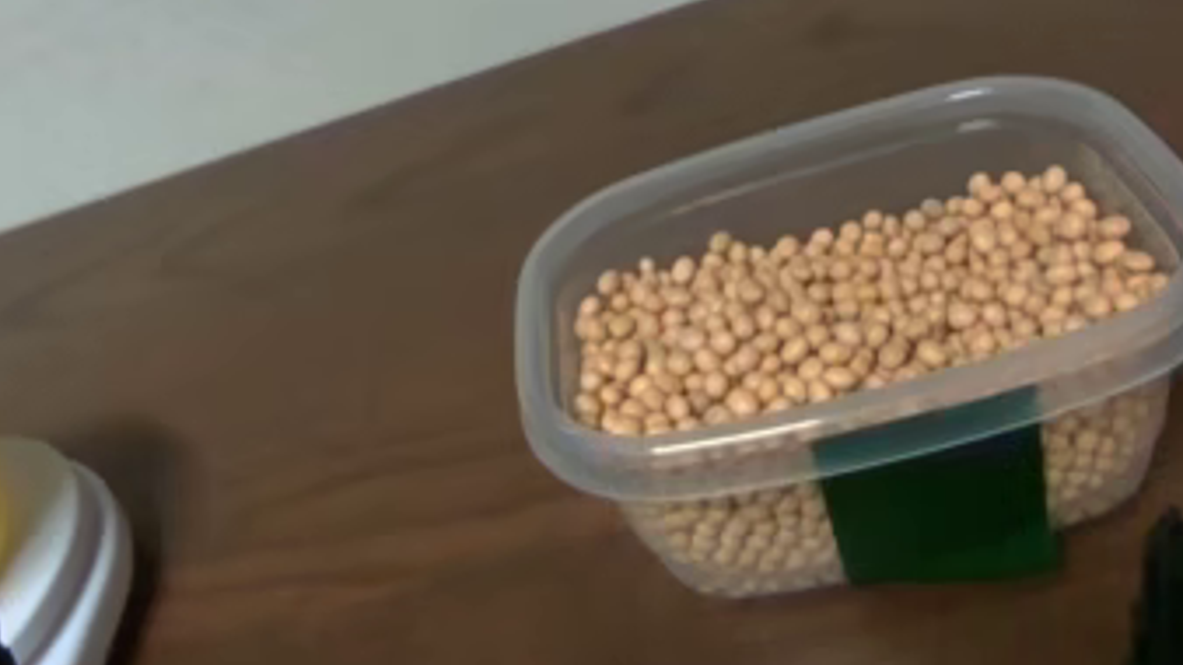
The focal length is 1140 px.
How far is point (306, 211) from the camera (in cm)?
55.4
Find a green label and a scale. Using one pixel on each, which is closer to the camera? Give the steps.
Green label: at (939, 512), depth ≈ 25.0 cm
Scale: at (57, 586), depth ≈ 33.3 cm
Compare the depths: 25.0 < 33.3
Answer: green label
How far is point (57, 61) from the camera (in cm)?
60.7
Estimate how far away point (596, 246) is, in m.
0.32
